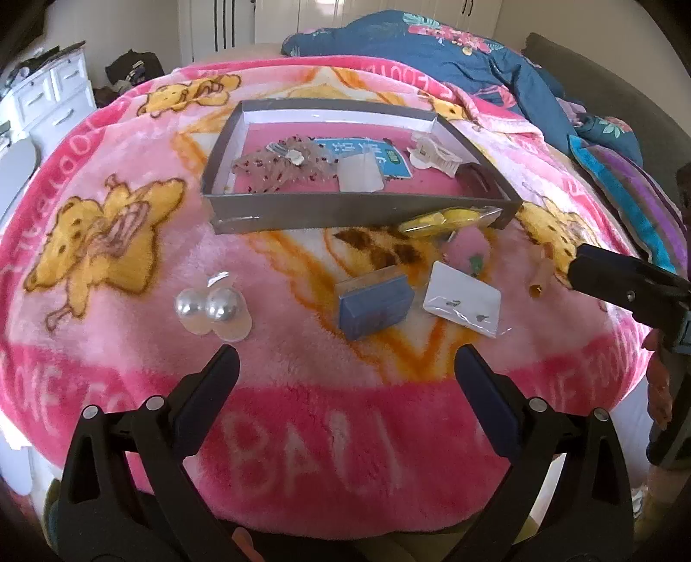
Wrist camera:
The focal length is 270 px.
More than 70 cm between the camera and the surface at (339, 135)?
Nope.
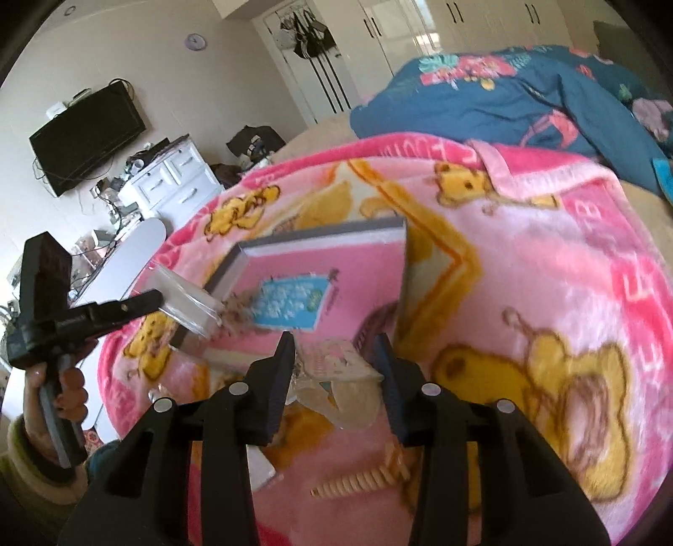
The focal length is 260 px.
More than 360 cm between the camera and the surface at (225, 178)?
Nope.
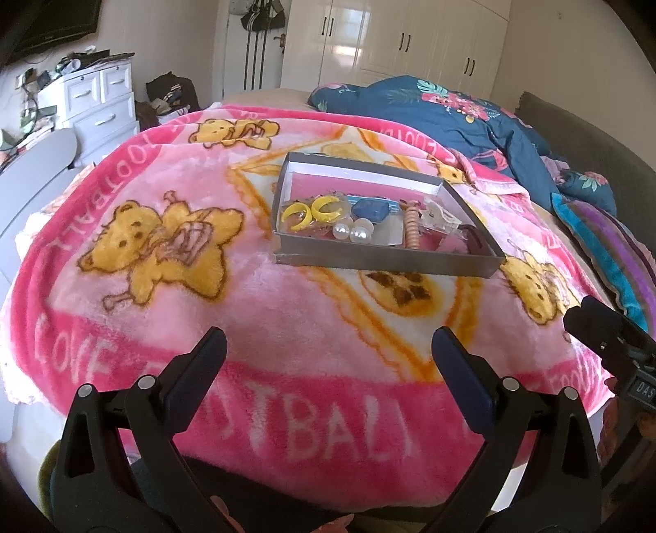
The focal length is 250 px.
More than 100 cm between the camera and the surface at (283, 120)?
Nope.
